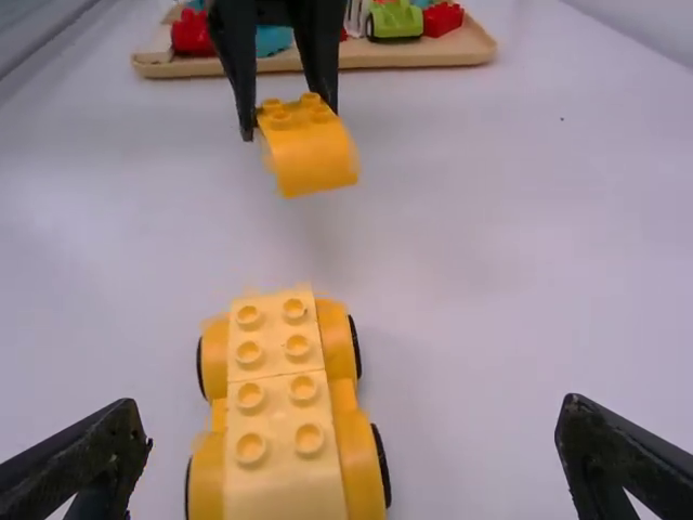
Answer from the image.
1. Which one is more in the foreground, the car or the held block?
car
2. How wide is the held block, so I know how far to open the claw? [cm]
3.3
